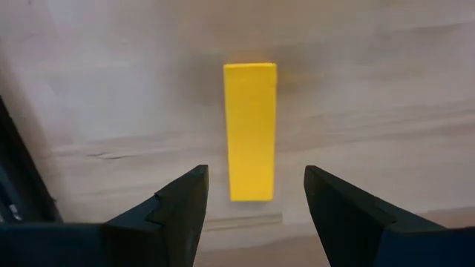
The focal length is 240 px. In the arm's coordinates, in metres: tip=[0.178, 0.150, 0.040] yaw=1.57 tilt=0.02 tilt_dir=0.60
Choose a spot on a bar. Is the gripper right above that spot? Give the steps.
Bar: pixel (249, 130)
Spot straight below the gripper: (255, 144)
Gap right in the picture ≈ -0.003 m
Gap up in the picture ≈ 0.009 m
Picture right, in the arm's axes = (cos(yaw), sin(yaw)) = (cos(1.57), sin(1.57)) = (0.001, 1.000)
Picture up, in the arm's axes = (-sin(yaw), cos(yaw)) = (-1.000, 0.001)
Move = gap right · picture right + gap up · picture up = -0.003 · (0.001, 1.000) + 0.009 · (-1.000, 0.001) = (-0.009, -0.003) m
New position = tip + move = (0.178, 0.150) + (-0.009, -0.003) = (0.169, 0.147) m
Distance to move = √((-0.009)² + (-0.003)²) = 0.009 m
Lined up (within 0.02 m)? 0.009 < 0.02, so yes
